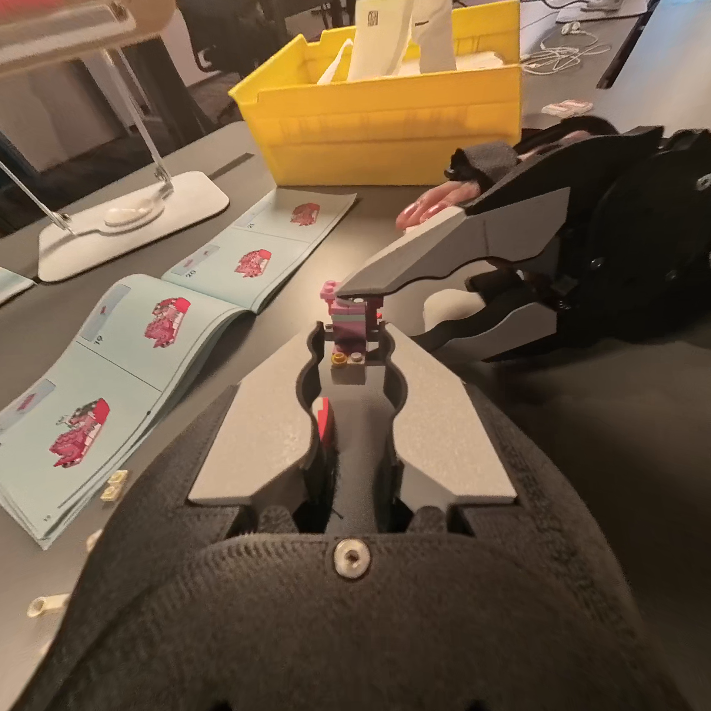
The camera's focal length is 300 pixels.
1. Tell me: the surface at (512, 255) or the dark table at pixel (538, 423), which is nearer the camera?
The surface at (512, 255).
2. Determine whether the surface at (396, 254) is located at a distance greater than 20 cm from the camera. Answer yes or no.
No.
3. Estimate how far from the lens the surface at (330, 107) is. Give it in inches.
About 11.7 in.
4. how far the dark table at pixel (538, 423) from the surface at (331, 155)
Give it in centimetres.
About 34.5 cm.
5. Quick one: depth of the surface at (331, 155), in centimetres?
About 34.2 cm.
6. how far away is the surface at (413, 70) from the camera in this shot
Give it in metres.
About 0.365 m.
